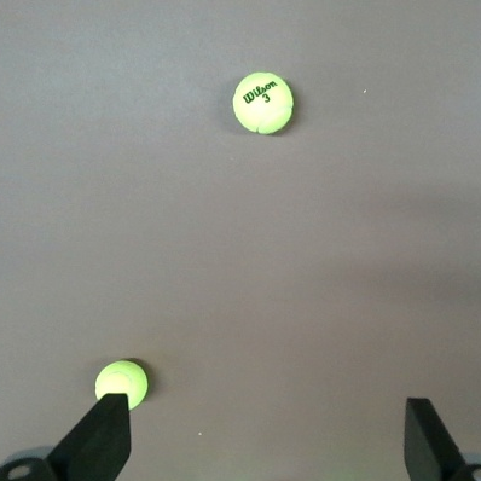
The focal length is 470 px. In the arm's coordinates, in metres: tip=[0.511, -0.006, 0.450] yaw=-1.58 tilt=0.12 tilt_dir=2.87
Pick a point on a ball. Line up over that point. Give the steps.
Ball: pixel (262, 102)
Where the gripper would land: (300, 224)
Offset right in the picture ≈ -0.035 m
Offset up in the picture ≈ 0.148 m
Picture right, in the arm's axes = (cos(yaw), sin(yaw)) = (cos(-1.58), sin(-1.58)) = (-0.009, -1.000)
Picture up, in the arm's axes = (-sin(yaw), cos(yaw)) = (1.000, -0.009)
Move = offset right * picture right + offset up * picture up = -0.035 * (-0.009, -1.000) + 0.148 * (1.000, -0.009) = (0.148, 0.034) m
New position = tip + move = (0.511, -0.006) + (0.148, 0.034) = (0.659, 0.028) m
Distance to move = sqrt(0.148^2 + 0.034^2) = 0.152 m
Lined up before the move (within 0.02 m)? 0.152 >= 0.02, so no
